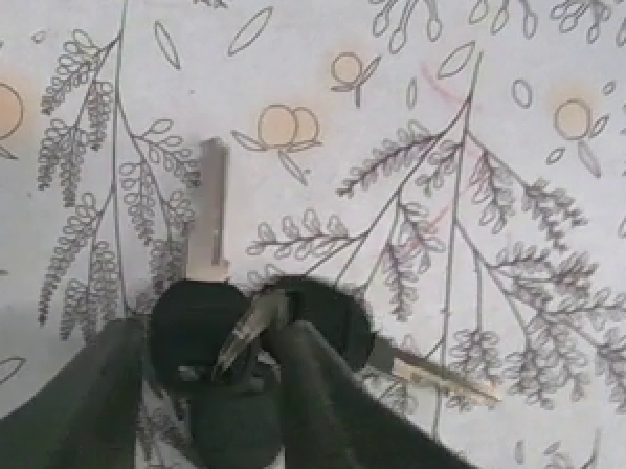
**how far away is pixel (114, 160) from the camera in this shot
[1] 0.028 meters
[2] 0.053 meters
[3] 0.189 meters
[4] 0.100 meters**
3

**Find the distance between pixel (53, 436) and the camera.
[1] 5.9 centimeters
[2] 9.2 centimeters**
2

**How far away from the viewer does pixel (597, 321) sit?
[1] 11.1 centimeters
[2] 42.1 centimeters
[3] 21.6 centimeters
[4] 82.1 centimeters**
3

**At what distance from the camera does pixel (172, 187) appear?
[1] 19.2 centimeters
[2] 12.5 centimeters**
1

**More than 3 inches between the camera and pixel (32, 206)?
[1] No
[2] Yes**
2

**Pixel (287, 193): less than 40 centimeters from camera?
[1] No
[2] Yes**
2

